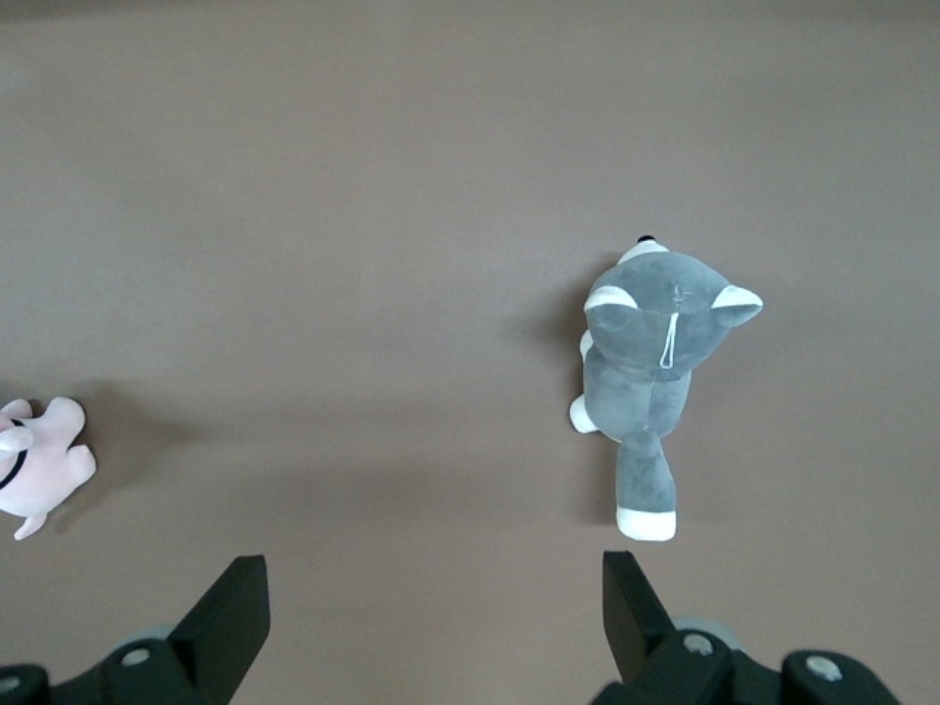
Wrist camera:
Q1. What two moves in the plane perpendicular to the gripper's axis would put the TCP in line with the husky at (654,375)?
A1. 16.8 centimetres right, then 0.5 centimetres up

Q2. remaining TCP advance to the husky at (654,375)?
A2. 32.2 centimetres

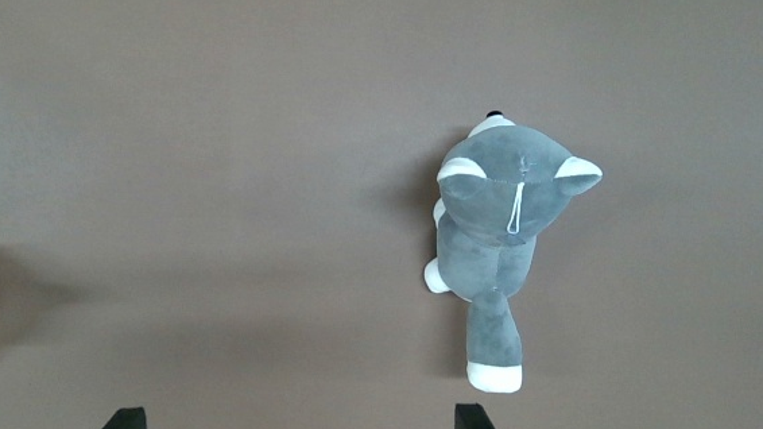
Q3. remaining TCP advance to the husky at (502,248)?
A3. 34.0 centimetres

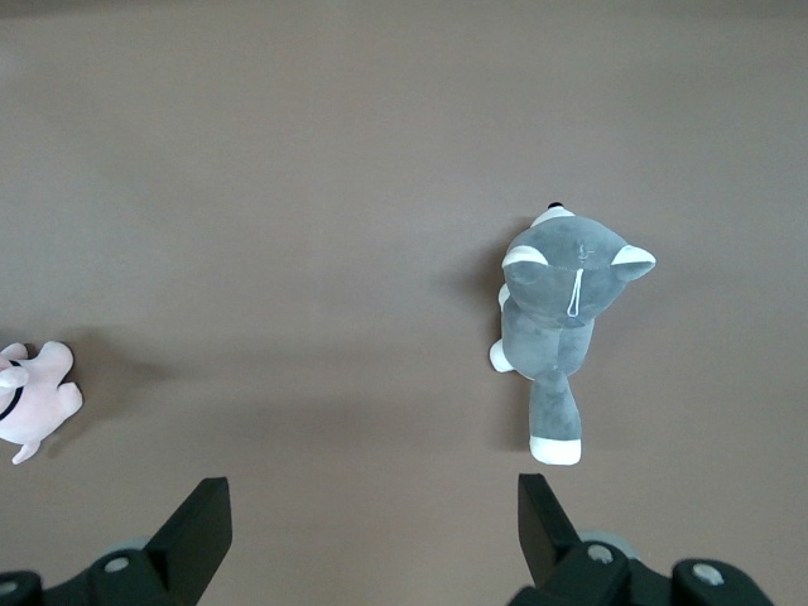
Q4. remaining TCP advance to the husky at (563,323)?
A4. 32.4 centimetres

